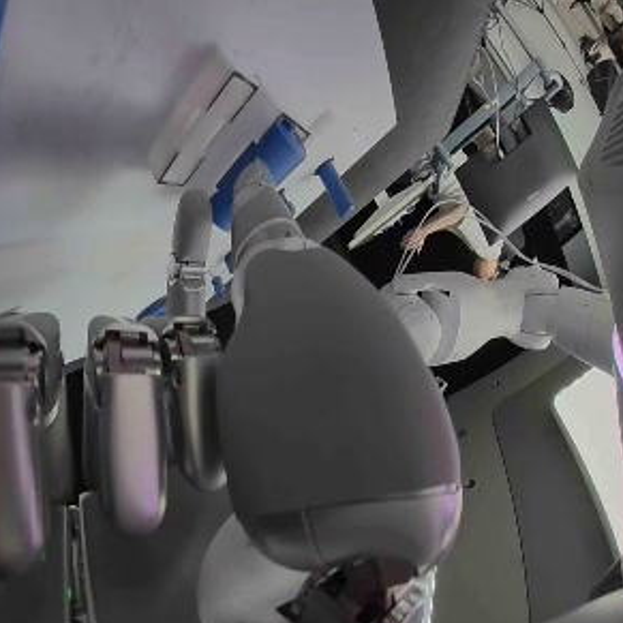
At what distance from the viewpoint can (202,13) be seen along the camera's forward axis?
2.86 inches

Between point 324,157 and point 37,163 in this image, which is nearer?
point 37,163

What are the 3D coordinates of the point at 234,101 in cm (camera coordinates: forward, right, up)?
(10.5, -2.9, 7.0)

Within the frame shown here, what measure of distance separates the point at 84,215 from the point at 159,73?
71 mm

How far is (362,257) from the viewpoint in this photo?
2.432 metres

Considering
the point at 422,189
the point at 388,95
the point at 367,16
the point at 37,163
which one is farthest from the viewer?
the point at 422,189

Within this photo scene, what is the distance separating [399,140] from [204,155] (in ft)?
1.185

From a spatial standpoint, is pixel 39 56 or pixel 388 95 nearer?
pixel 39 56

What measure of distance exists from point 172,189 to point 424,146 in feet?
1.856

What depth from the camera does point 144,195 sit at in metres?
0.132

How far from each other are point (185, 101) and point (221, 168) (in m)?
0.039

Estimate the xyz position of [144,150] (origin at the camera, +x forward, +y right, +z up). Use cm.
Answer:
(10.6, -7.3, 5.9)

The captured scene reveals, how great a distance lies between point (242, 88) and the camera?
0.101 m

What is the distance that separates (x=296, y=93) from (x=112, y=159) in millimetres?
106

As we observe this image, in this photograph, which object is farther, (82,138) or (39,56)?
(82,138)

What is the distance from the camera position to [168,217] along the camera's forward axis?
0.548 ft

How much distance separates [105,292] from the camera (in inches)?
7.29

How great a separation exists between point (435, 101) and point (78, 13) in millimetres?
425

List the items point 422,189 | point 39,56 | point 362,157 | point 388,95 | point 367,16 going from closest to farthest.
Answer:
point 39,56 → point 367,16 → point 388,95 → point 362,157 → point 422,189

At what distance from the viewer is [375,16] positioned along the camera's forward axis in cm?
13.4

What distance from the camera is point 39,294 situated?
0.122m

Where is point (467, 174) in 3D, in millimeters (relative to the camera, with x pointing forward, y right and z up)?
(1271, 778, 496)

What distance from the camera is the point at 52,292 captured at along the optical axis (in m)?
0.131
